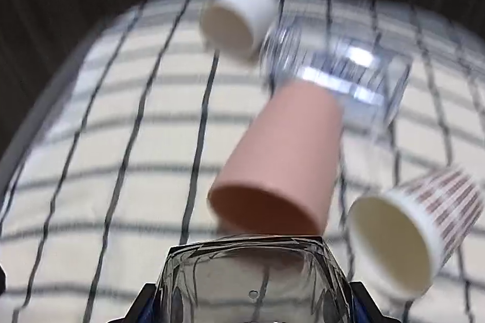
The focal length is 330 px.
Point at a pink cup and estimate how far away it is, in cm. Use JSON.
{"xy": [279, 164], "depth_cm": 17.9}
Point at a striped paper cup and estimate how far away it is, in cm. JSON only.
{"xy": [415, 229], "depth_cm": 16.4}
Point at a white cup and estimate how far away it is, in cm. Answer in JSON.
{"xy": [237, 14], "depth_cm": 26.5}
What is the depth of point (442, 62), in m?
0.329
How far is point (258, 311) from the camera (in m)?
0.095
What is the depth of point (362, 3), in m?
0.379
